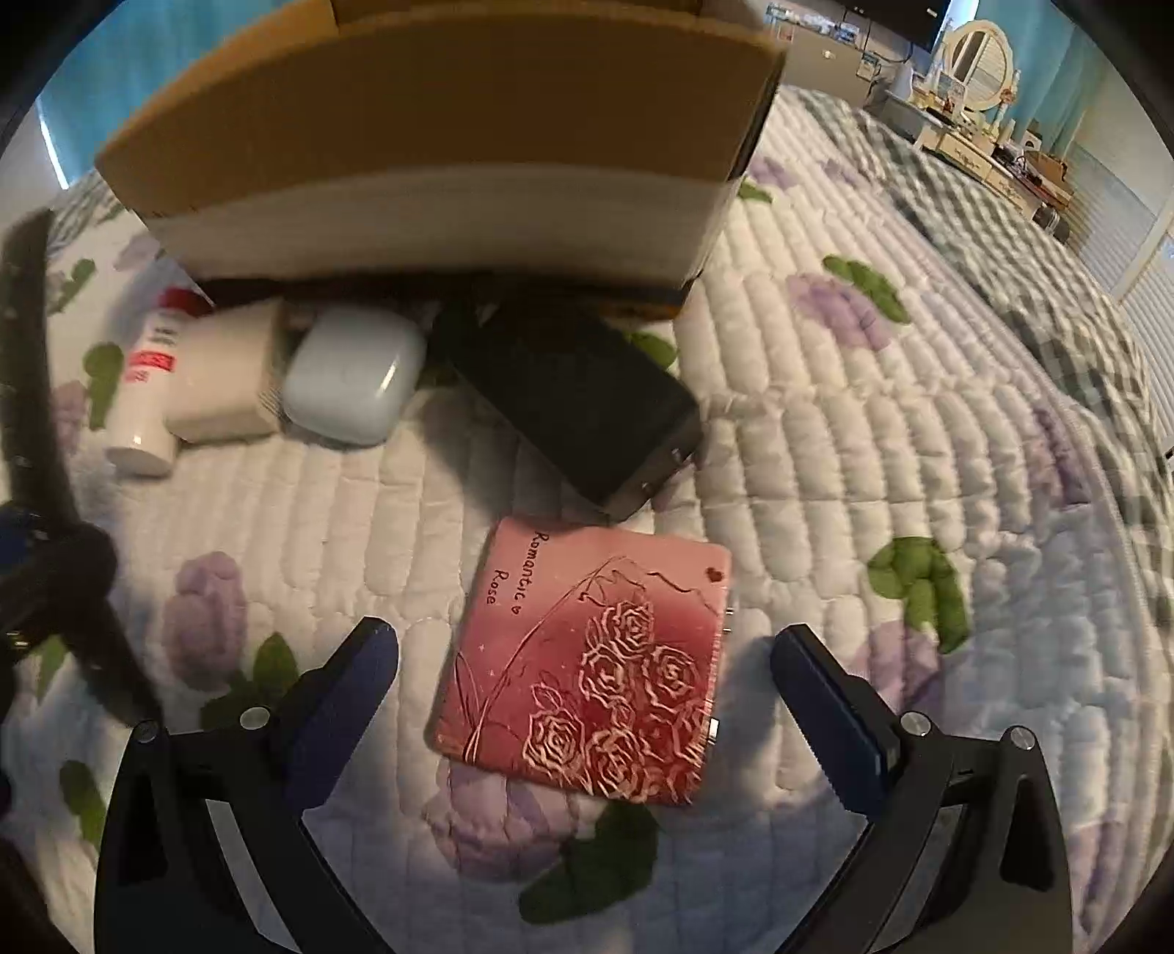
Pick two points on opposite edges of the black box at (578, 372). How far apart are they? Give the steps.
Physical span ≈ 3.7 cm
Opposite edges: (519, 433), (619, 331)
Span in pixels = √((619 − 519)² + (433 − 331)²) = 143 px
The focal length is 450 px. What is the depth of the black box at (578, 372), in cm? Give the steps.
Distance = focal length × physical span / span in pixels = 450 × 3.7 / 143 = 11.6 cm
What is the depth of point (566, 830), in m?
0.094
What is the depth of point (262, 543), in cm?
11.9
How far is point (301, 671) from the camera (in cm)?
10.6
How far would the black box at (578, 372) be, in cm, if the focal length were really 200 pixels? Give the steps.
Distance = focal length × physical span / span in pixels = 200 × 3.7 / 143 = 5.2 cm
